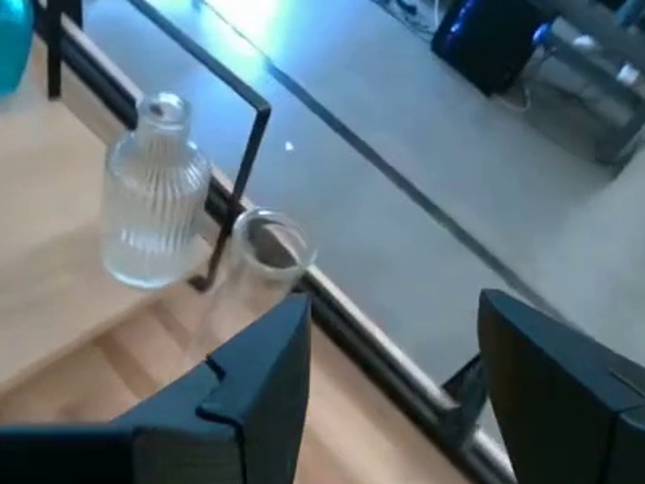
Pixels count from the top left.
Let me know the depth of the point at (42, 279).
about 0.34 meters
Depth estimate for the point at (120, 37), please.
about 2.00 meters
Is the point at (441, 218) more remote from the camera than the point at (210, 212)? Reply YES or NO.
YES
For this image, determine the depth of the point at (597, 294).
about 1.97 meters
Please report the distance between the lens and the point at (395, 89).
about 2.42 meters
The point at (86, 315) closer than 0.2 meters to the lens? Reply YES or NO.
NO
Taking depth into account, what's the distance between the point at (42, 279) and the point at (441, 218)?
about 1.73 meters
